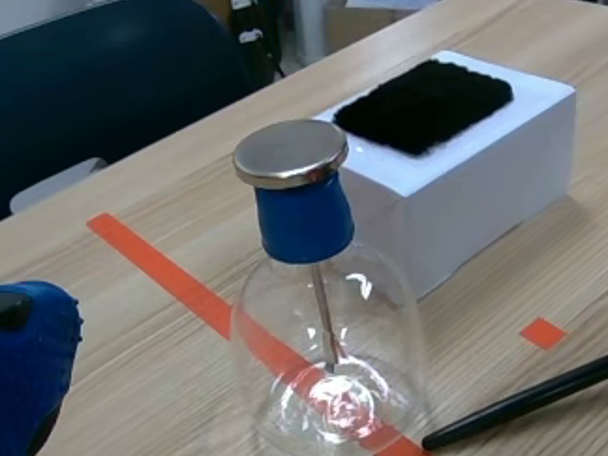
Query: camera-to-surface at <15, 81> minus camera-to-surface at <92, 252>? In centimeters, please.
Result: By about 17.3cm.
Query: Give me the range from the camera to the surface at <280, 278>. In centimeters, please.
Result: About 32.5cm from the camera.
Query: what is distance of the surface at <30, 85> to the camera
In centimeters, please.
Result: 72.0cm, roughly.
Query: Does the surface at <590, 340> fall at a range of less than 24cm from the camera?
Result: no
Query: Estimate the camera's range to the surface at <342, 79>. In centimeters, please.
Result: Close to 71.9cm.
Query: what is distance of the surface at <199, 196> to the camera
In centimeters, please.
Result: Close to 58.2cm.
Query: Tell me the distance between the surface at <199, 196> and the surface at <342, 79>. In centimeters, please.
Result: I'd say 21.3cm.
